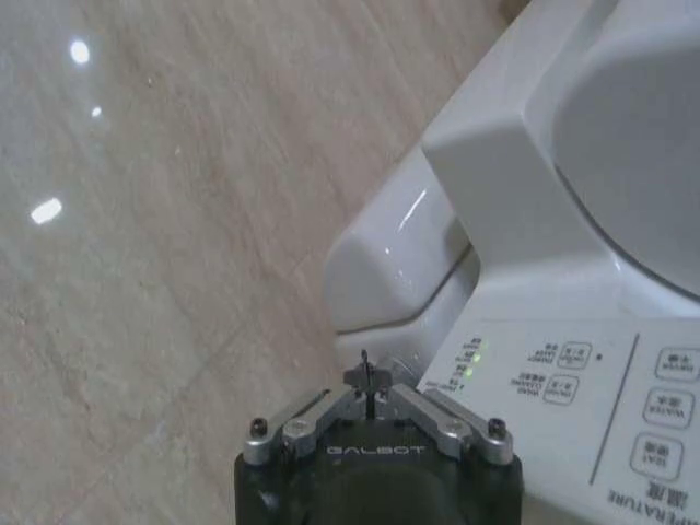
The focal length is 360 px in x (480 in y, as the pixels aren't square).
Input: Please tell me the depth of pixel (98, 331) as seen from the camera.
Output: approximately 38.0cm
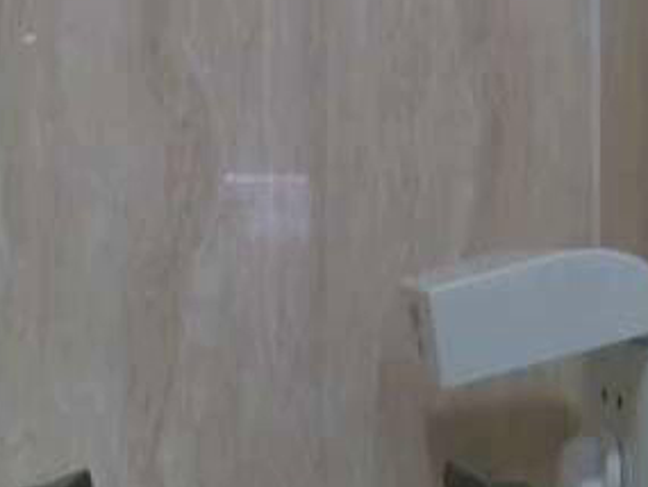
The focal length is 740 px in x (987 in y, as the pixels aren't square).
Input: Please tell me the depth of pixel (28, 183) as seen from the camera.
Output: approximately 43.7cm
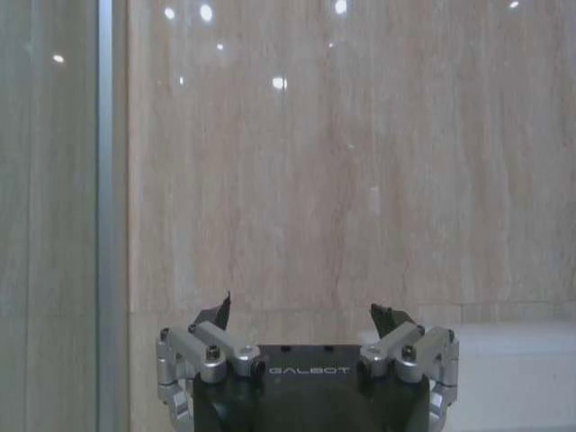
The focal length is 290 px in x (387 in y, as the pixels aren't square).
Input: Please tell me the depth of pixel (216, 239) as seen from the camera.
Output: approximately 44.9cm
